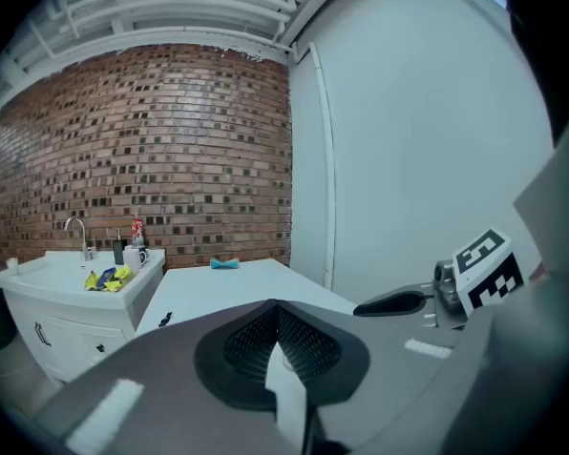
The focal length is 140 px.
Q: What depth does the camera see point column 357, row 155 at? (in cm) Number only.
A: 56.7
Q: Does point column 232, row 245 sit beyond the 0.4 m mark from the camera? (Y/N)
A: Y
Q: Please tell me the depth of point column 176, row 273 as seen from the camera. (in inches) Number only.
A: 21.6
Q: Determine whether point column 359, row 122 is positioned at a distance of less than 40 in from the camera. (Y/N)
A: Y
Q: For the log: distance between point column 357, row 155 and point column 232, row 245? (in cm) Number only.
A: 83.4
